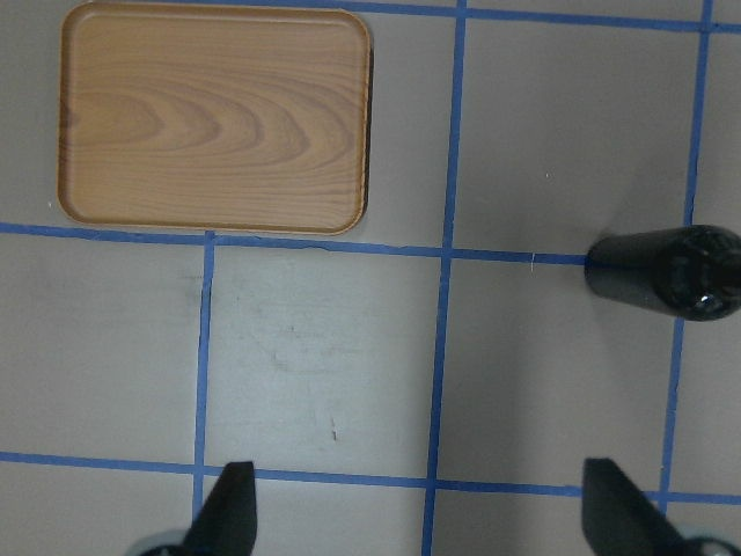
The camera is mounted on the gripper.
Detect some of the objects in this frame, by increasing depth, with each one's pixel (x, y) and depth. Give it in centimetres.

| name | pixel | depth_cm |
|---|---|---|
| dark glass bottle | [694, 272] | 37.3 |
| brown wooden tray | [248, 118] | 53.6 |

